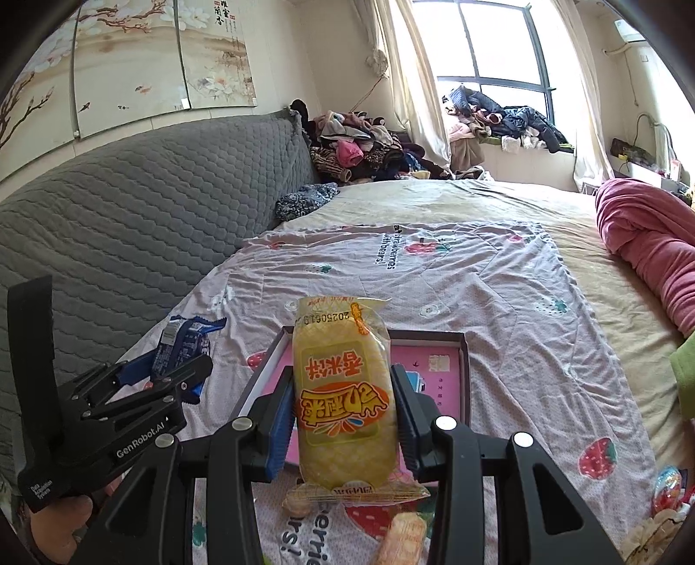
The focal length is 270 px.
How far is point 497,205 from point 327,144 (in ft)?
4.06

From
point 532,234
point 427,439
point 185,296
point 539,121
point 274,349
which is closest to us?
point 427,439

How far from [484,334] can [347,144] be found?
62.13 inches

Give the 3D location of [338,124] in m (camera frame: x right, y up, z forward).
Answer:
(-0.050, 1.280, 1.599)

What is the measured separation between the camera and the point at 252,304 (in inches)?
23.06

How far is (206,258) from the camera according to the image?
84.0cm

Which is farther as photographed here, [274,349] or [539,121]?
[539,121]

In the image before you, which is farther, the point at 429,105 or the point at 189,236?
the point at 429,105

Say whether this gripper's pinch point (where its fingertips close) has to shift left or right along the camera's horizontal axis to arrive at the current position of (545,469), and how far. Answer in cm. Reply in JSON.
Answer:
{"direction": "right", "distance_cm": 5.4}

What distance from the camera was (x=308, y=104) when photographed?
1.88 metres

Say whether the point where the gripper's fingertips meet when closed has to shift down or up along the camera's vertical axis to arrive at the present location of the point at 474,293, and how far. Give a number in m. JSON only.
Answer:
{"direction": "up", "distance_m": 0.057}

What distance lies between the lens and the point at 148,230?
625 millimetres

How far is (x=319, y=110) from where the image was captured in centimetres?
207.0

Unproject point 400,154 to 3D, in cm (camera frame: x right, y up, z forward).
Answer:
(37.3, 101.3, 158.1)

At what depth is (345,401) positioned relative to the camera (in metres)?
0.09

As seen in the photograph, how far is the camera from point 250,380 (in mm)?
384

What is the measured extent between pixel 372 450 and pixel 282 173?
1384 millimetres

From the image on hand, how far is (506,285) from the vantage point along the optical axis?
462 mm

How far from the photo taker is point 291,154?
1322mm

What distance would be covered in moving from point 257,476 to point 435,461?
0.05 meters

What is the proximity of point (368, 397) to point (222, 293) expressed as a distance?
65.9 centimetres

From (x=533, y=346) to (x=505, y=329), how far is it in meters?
0.06

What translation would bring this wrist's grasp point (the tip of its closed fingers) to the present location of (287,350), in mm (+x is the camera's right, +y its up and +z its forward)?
(-101, -44, 324)

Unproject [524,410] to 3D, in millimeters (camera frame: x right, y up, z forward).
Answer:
(227, -135, 263)

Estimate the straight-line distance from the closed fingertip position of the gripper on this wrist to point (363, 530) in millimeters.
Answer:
216

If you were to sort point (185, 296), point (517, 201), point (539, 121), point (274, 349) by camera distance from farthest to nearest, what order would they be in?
point (539, 121) > point (517, 201) > point (185, 296) > point (274, 349)

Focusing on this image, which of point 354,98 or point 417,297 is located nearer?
point 417,297
